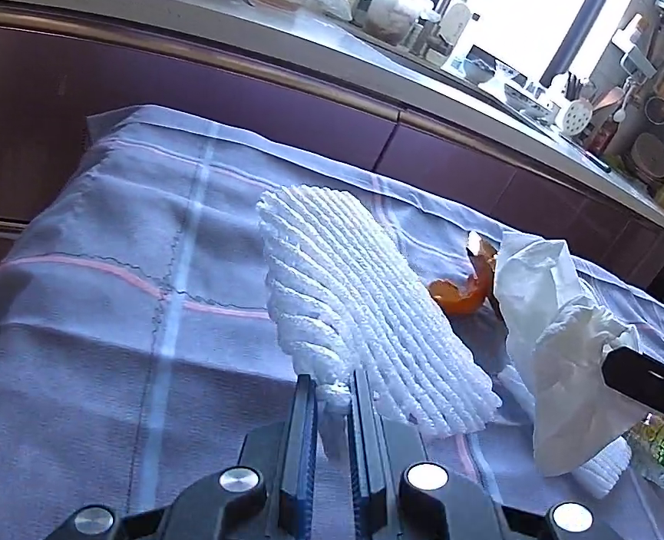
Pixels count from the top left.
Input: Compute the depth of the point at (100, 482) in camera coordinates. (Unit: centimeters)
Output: About 14.2 centimeters.
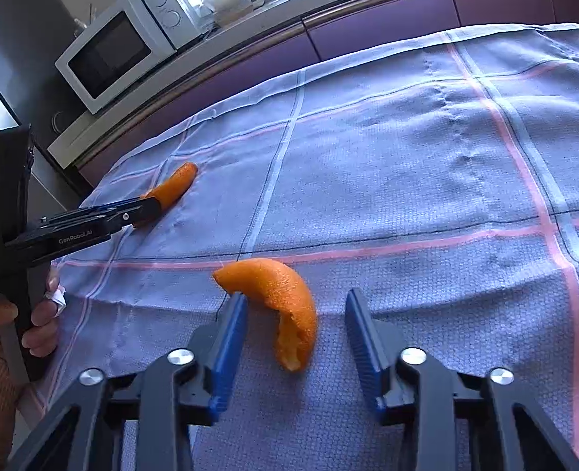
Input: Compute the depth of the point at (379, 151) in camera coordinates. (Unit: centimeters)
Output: About 18.6 centimeters.
